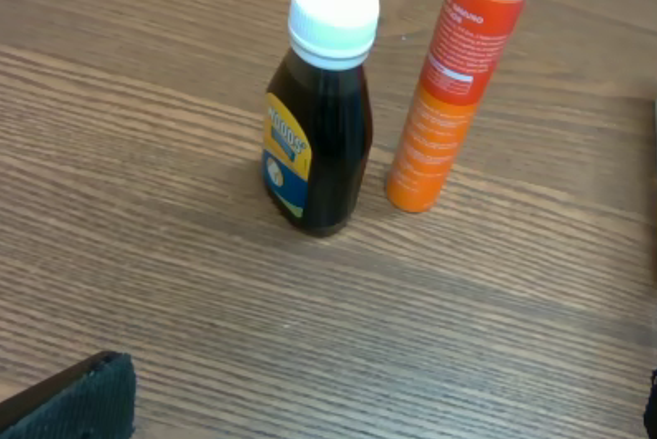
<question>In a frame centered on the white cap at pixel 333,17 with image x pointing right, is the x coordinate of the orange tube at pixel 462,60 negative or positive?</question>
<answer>positive</answer>
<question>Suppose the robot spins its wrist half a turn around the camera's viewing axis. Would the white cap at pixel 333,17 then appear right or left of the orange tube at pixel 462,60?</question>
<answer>right</answer>
